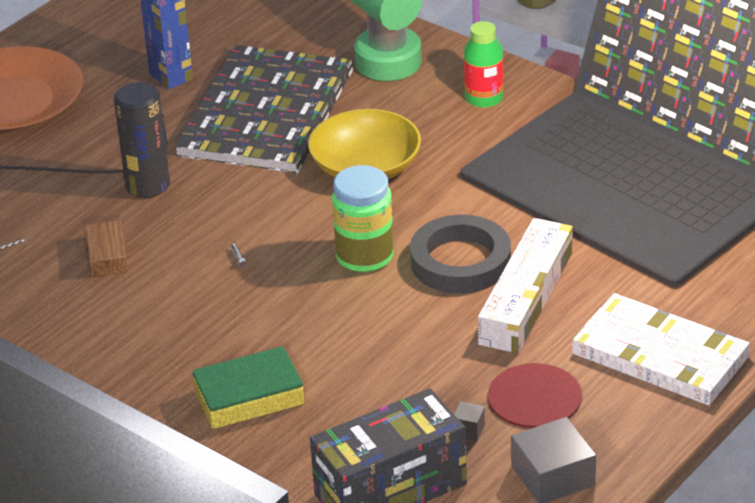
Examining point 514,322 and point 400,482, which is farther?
point 514,322

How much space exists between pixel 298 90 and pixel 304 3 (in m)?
0.225

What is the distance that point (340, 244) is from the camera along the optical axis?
2.630 m

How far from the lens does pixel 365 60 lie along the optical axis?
9.625 ft

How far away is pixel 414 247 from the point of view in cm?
263.9

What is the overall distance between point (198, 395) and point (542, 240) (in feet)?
1.399

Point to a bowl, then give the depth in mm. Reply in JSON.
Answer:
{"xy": [365, 141], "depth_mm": 2834}

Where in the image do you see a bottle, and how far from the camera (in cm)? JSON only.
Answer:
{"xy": [483, 67], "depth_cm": 285.5}

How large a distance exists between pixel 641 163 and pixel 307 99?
1.394 feet

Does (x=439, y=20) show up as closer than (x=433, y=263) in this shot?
No

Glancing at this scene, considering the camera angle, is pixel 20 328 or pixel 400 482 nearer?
pixel 400 482

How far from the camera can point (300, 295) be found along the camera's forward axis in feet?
8.594

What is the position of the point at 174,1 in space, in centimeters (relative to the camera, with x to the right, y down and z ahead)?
(-24.8, -30.7, 288.5)

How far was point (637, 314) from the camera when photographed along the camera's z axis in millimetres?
2537

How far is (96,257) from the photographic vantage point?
265.0 cm

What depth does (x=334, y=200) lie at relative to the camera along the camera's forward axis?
260.6 centimetres

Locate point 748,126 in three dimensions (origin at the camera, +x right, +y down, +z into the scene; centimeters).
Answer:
(43.0, -14.4, 273.3)

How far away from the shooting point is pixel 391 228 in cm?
263.2

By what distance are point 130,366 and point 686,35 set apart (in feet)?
2.523
